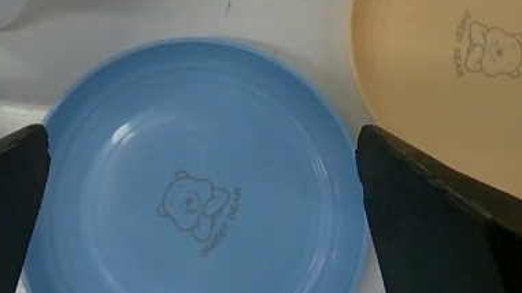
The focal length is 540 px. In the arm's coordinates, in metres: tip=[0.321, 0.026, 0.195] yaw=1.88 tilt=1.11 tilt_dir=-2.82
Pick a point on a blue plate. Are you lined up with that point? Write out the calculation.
Blue plate: at (182, 223)
Where the gripper would land if lowered vertically: (219, 170)
Error right in the picture ≈ -0.022 m
Error up in the picture ≈ -0.032 m
Picture right, in the arm's axes = (cos(yaw), sin(yaw)) = (cos(1.88), sin(1.88)) = (-0.304, 0.953)
Picture up, in the arm's axes = (-sin(yaw), cos(yaw)) = (-0.953, -0.304)
Move = error right · picture right + error up · picture up = -0.022 · (-0.304, 0.953) + (-0.032) · (-0.953, -0.304) = (0.037, -0.011) m
Target = tip + move = (0.321, 0.026) + (0.037, -0.011) = (0.358, 0.015) m
Distance to move = √(0.037² + (-0.011)²) = 0.039 m
Lined up (within 0.02 m)? 0.039 ≥ 0.02, so no
